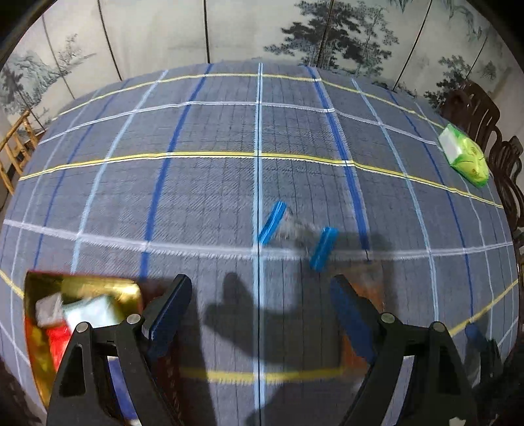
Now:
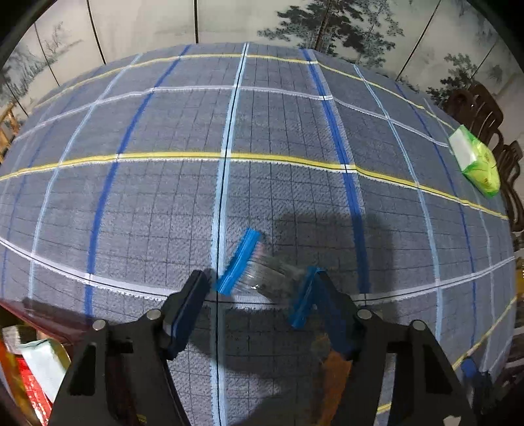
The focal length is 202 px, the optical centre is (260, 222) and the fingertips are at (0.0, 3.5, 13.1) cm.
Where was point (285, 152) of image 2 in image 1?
[301, 152]
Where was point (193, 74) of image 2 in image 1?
[221, 91]
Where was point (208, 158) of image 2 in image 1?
[245, 156]
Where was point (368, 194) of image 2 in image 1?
[364, 181]
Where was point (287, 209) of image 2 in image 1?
[305, 190]
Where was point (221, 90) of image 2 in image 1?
[247, 106]
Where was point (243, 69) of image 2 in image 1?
[262, 88]
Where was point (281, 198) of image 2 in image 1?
[300, 183]
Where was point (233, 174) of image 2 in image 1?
[265, 167]
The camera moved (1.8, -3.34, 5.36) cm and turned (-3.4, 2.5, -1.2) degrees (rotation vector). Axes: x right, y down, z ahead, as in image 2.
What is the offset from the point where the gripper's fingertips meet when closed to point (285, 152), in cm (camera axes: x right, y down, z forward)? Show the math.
Match in image 1: (301, 152)
Lens distortion: too large to triangulate
Depth ~ 16.4 cm
Right of the camera ~ 2.1 cm
Down from the camera ~ -6.0 cm
From the fingertips = (right, down, depth) - fingertips = (2.1, -6.0, 16.4) - (0.0, 3.5, 13.1) = (2.1, -9.5, 3.3) cm
Would closing now pinch that exact spot? no
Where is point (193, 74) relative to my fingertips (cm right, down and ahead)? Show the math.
Match in image 1: (221, 91)
Lens distortion: too large to triangulate
Depth ~ 20.1 cm
Right of the camera ~ -8.8 cm
Down from the camera ~ -19.4 cm
From the fingertips = (right, down, depth) - fingertips = (-8.8, -19.4, 20.1) - (0.0, 3.5, 13.1) = (-8.8, -22.9, 7.0) cm
Would closing now pinch that exact spot? no
